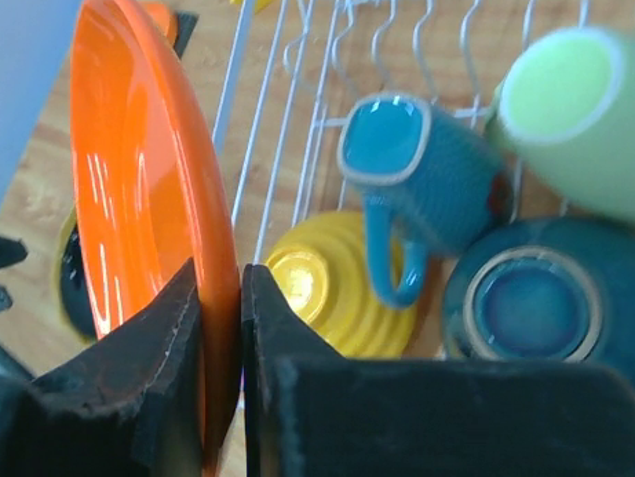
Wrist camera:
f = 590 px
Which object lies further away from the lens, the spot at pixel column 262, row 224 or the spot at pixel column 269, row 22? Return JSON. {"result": "spot at pixel column 269, row 22"}
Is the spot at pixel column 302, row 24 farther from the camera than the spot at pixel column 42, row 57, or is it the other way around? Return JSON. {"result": "spot at pixel column 42, row 57"}
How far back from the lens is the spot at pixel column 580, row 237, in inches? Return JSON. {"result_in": 11.7}
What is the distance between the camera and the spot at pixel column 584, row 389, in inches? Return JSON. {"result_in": 1.4}
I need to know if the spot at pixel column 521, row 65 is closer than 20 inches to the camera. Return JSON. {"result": true}
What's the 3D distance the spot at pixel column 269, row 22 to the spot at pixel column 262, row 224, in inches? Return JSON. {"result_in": 8.5}
